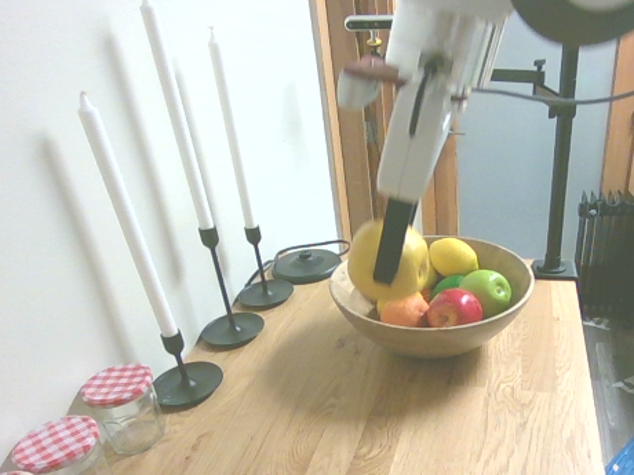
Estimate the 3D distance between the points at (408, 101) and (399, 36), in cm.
7.7
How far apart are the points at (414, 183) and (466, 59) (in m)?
0.105
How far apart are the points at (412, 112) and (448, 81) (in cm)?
6.6
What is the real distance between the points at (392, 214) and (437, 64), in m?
0.134
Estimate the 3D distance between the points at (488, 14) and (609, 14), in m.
0.118
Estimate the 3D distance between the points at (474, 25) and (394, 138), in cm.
10.4
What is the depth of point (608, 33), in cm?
31.5
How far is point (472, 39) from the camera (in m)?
0.400
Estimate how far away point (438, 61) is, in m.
0.387
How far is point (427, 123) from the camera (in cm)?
37.9
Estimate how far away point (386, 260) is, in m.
0.501
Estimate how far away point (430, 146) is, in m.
0.385
